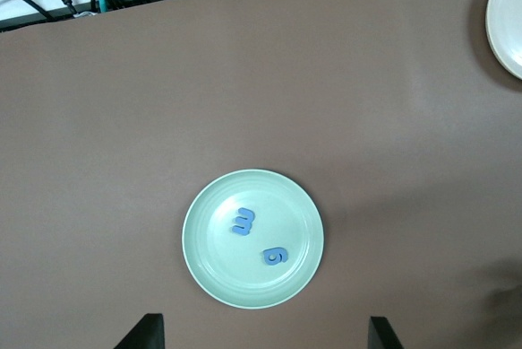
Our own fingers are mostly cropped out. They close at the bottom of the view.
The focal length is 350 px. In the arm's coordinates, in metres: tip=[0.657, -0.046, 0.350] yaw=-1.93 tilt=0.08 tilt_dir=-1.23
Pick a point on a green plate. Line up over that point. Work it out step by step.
Green plate: pixel (253, 233)
Going straight down, the gripper lands at: (267, 236)
Offset right in the picture ≈ -0.020 m
Offset up in the picture ≈ 0.005 m
Picture right, in the arm's axes = (cos(yaw), sin(yaw)) = (cos(-1.93), sin(-1.93)) = (-0.352, -0.936)
Picture up, in the arm's axes = (-sin(yaw), cos(yaw)) = (0.936, -0.352)
Move = offset right × picture right + offset up × picture up = -0.020 × (-0.352, -0.936) + 0.005 × (0.936, -0.352) = (0.012, 0.017) m
Target = tip + move = (0.657, -0.046) + (0.012, 0.017) = (0.669, -0.029) m
Length of the move = √(0.012² + 0.017²) = 0.021 m
Lined up to begin with (within 0.02 m)? 0.021 ≥ 0.02, so no
